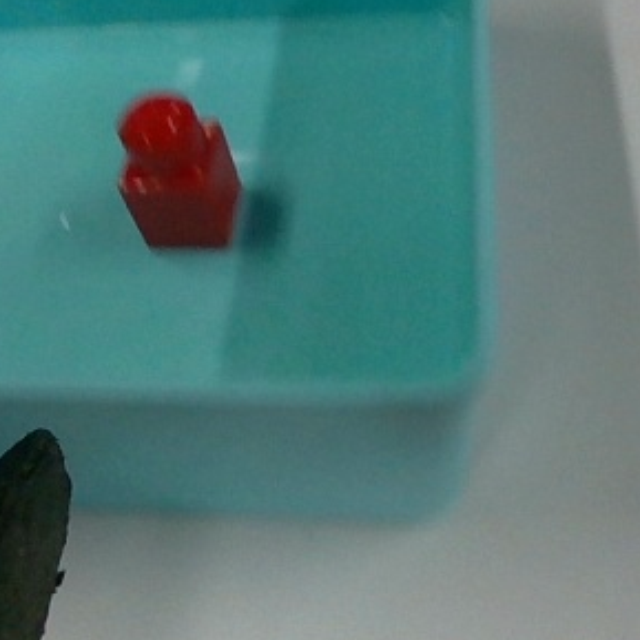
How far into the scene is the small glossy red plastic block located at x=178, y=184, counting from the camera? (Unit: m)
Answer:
roughly 0.298 m
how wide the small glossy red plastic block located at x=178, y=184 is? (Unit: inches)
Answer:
roughly 1.6 in
